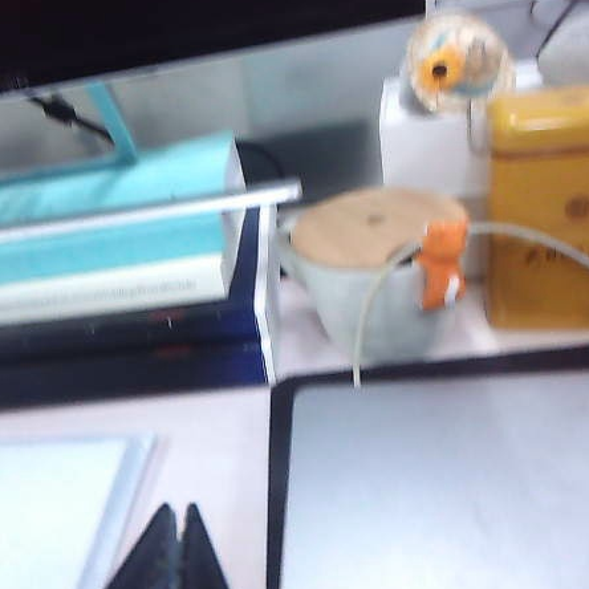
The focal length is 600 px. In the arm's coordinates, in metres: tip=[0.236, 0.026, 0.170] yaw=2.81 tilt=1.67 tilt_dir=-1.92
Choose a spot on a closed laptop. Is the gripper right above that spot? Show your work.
Closed laptop: at (471, 484)
Where the gripper would land: below the picture
Gap right in the picture ≈ 0.078 m
Gap up in the picture ≈ 0.120 m
Picture right, in the arm's axes = (cos(yaw), sin(yaw)) = (cos(2.81), sin(2.81)) = (-0.946, 0.326)
Picture up, in the arm's axes = (-sin(yaw), cos(yaw)) = (-0.326, -0.946)
Move = gap right × picture right + gap up × picture up = 0.078 × (-0.946, 0.326) + 0.120 × (-0.326, -0.946) = (-0.113, -0.088) m
Goal = tip + move = (0.236, 0.026) + (-0.113, -0.088) = (0.123, -0.062) m
Length of the move = √((-0.113)² + (-0.088)²) = 0.143 m
Lined up (within 0.02 m)? 0.143 ≥ 0.02, so no
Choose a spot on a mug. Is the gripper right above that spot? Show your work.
Mug: at (372, 272)
Where the gripper would land: below the picture
Gap right in the picture ≈ 0.060 m
Gap up in the picture ≈ 0.224 m
Picture right, in the arm's axes = (cos(yaw), sin(yaw)) = (cos(2.81), sin(2.81)) = (-0.946, 0.326)
Picture up, in the arm's axes = (-sin(yaw), cos(yaw)) = (-0.326, -0.946)
Move = gap right × picture right + gap up × picture up = 0.060 × (-0.946, 0.326) + 0.224 × (-0.326, -0.946) = (-0.130, -0.192) m
Goal = tip + move = (0.236, 0.026) + (-0.130, -0.192) = (0.106, -0.166) m
Length of the move = √((-0.130)² + (-0.192)²) = 0.232 m
Lined up (within 0.02 m)? 0.232 ≥ 0.02, so no
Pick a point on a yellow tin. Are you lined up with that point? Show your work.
Yellow tin: at (571, 204)
Where the gripper would land: below the picture
Gap right in the picture ≈ 0.173 m
Gap up in the picture ≈ 0.248 m
Picture right, in the arm's axes = (cos(yaw), sin(yaw)) = (cos(2.81), sin(2.81)) = (-0.946, 0.326)
Picture up, in the arm's axes = (-sin(yaw), cos(yaw)) = (-0.326, -0.946)
Move = gap right × picture right + gap up × picture up = 0.173 × (-0.946, 0.326) + 0.248 × (-0.326, -0.946) = (-0.245, -0.178) m
Goal = tip + move = (0.236, 0.026) + (-0.245, -0.178) = (-0.009, -0.152) m
Length of the move = √((-0.245)² + (-0.178)²) = 0.303 m
Lined up (within 0.02 m)? 0.303 ≥ 0.02, so no
